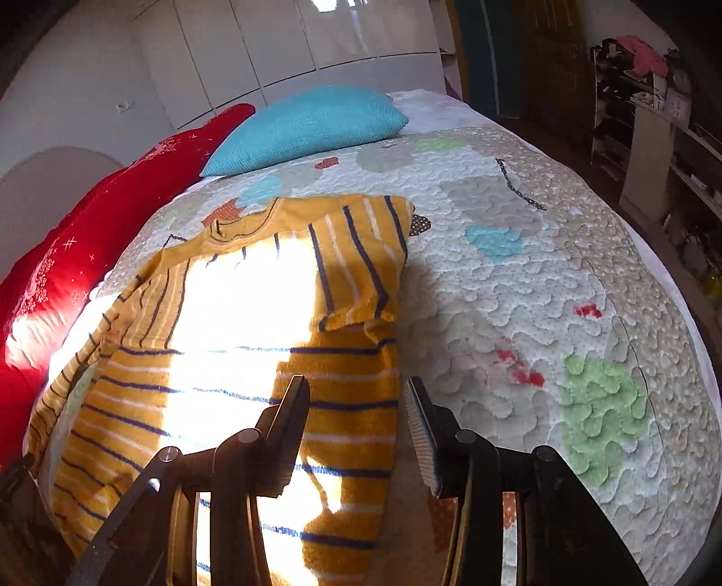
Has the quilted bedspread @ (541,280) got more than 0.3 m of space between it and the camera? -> no
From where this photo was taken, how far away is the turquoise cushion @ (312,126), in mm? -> 429 mm
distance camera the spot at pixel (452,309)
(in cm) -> 19.5 cm
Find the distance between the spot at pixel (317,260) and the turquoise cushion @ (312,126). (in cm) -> 36.1 cm
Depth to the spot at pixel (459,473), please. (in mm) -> 66 mm
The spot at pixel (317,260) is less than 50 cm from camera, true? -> yes
